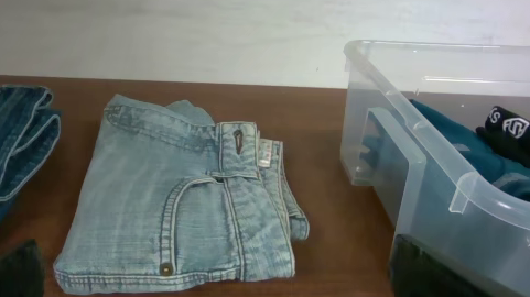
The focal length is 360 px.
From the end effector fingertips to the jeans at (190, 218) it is 19.3cm.
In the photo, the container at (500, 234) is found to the right of the gripper.
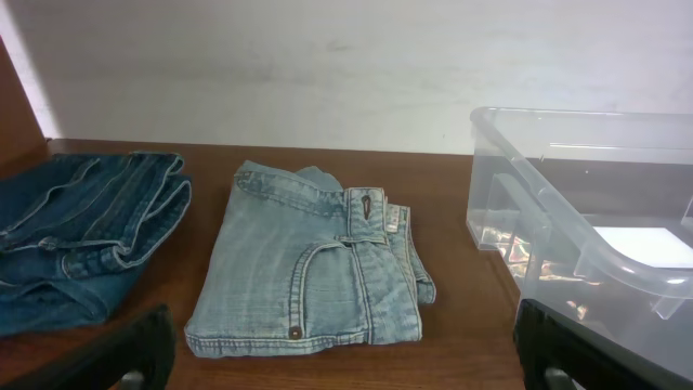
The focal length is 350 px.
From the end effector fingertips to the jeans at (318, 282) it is 19.4cm.
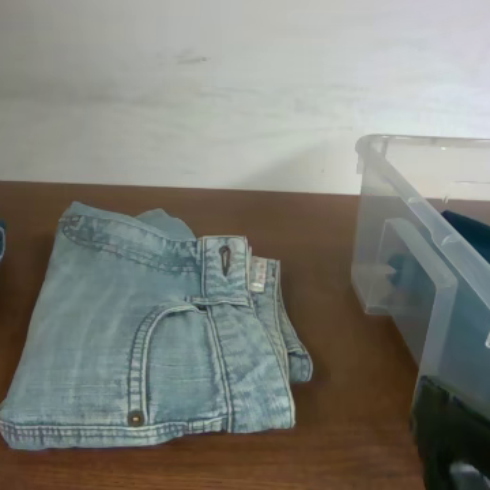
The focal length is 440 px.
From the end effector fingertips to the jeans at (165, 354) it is 19.4cm.
